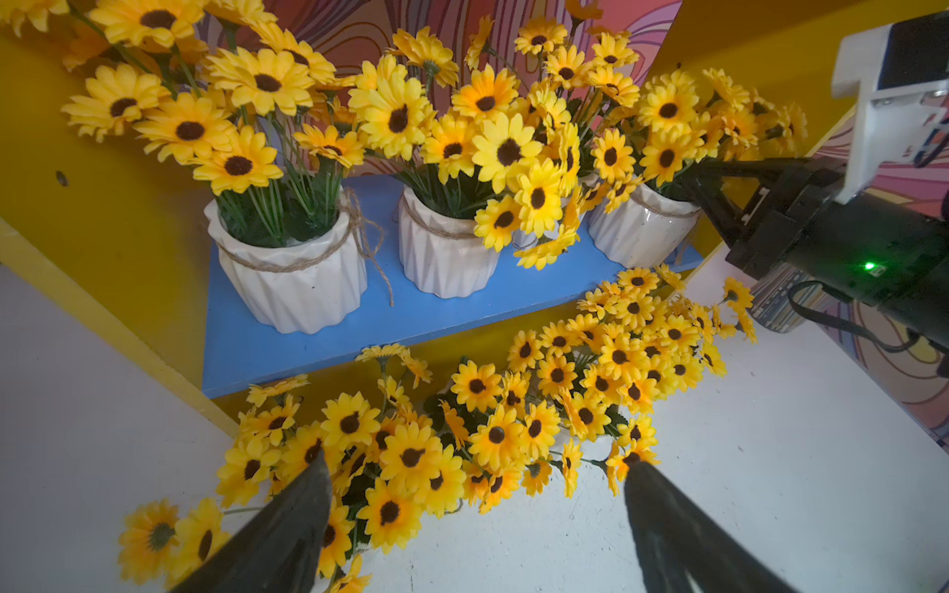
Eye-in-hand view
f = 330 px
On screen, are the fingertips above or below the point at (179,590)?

Above

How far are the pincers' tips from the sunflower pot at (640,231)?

Roughly 0.297 m

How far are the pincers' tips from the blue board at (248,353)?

Roughly 0.213 m

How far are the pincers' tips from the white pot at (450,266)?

Roughly 0.180 m

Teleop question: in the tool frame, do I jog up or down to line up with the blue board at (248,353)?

Down

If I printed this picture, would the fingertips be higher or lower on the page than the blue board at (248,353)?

Lower

